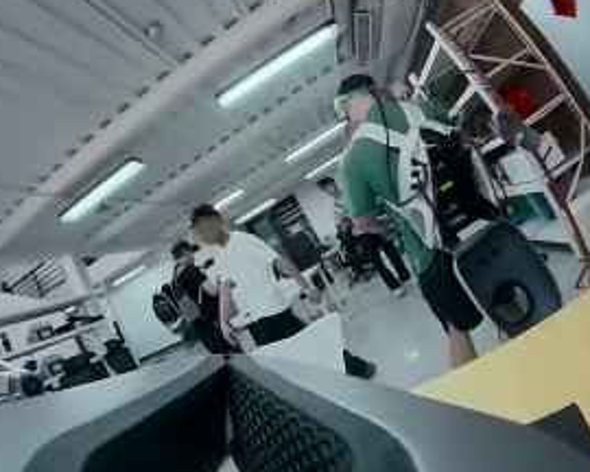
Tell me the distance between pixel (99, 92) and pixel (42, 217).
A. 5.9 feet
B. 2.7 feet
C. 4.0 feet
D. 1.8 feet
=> A. 5.9 feet
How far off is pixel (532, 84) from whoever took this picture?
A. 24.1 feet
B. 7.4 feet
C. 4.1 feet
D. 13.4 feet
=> B. 7.4 feet
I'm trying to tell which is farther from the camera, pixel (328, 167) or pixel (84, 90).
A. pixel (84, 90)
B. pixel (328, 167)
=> B. pixel (328, 167)
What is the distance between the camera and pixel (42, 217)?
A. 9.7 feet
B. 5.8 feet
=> A. 9.7 feet
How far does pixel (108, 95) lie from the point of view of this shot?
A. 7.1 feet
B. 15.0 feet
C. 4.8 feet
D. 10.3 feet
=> A. 7.1 feet
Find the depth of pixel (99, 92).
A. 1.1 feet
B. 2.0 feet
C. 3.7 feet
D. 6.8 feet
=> D. 6.8 feet
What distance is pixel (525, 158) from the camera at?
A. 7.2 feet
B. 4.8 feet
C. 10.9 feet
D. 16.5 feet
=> A. 7.2 feet
